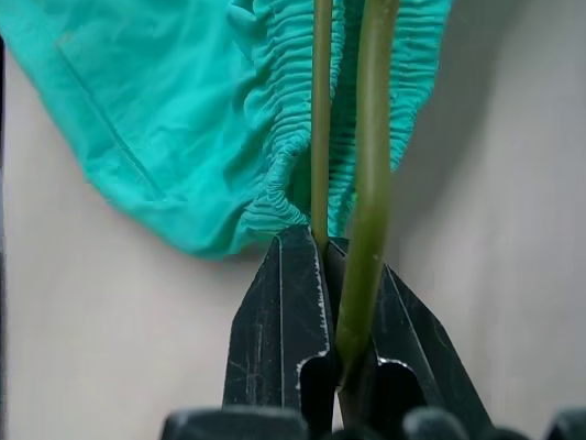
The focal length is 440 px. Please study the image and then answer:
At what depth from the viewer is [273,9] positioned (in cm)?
11.8

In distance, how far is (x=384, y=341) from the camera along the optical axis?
6.2 centimetres

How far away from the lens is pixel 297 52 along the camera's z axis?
115 millimetres

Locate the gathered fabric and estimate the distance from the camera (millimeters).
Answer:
(163, 99), 168 millimeters

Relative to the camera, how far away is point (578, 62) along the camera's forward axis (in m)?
0.152

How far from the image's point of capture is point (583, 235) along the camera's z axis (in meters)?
0.133

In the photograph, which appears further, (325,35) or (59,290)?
(59,290)

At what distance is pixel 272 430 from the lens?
0.048 meters

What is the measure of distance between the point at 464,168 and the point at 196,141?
9.6cm

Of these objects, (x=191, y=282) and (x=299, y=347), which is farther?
(x=191, y=282)

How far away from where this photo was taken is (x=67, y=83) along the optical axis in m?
0.182

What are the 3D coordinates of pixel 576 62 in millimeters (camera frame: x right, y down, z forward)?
(99, -55, 152)

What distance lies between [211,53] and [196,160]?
4.4 cm

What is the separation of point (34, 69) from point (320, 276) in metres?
0.181

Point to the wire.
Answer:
(365, 175)

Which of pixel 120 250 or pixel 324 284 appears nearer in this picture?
pixel 324 284

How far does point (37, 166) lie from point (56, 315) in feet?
0.229

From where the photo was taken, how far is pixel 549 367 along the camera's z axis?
123 millimetres

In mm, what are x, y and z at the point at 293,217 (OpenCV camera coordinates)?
(0, -1, 113)
